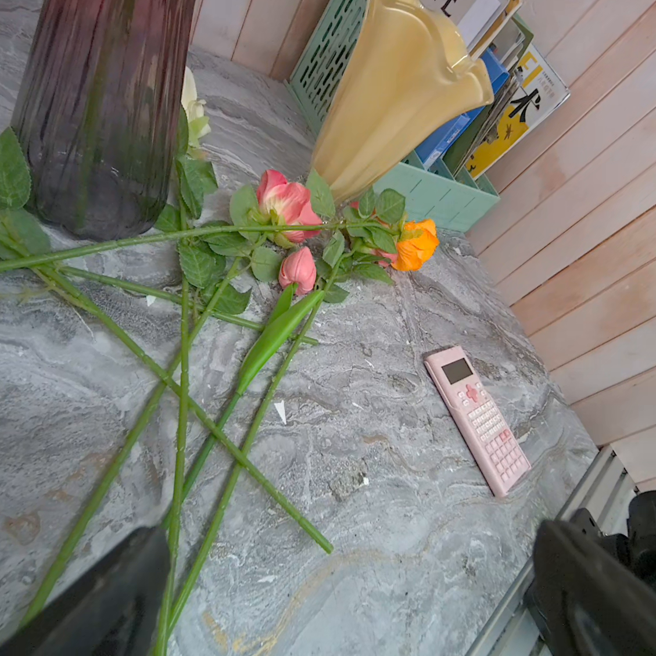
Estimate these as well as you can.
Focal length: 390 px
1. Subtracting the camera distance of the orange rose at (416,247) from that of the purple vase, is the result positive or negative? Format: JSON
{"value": "negative"}
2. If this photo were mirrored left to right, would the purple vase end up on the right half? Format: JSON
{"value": "yes"}
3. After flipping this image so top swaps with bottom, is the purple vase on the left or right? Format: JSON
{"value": "left"}
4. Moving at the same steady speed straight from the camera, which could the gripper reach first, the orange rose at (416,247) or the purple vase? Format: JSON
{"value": "the purple vase"}
